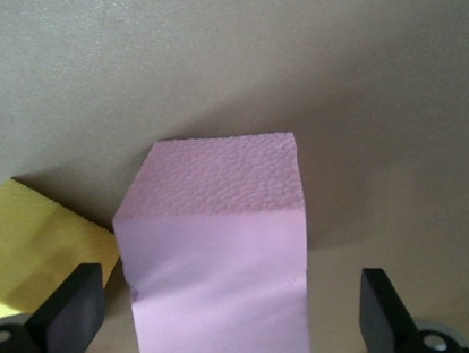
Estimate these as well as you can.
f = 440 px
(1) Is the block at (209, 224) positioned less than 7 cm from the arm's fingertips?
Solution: yes
